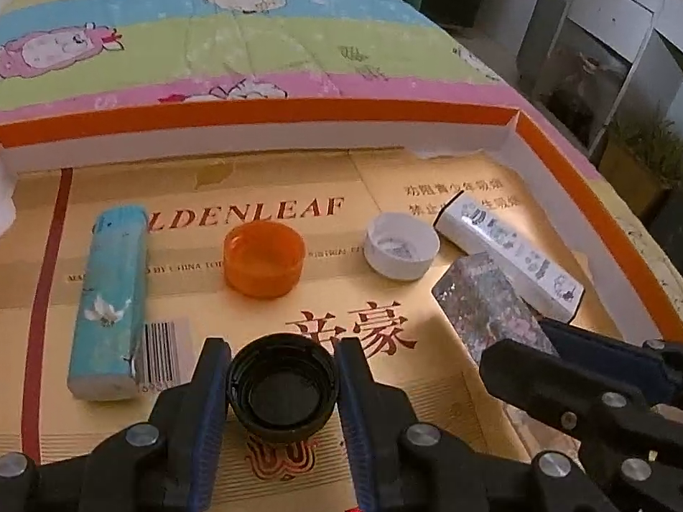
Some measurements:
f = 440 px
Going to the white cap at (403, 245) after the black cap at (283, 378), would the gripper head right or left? right
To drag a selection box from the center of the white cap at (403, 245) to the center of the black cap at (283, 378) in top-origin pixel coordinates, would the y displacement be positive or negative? positive
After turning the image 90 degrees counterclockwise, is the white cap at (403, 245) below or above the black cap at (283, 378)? above
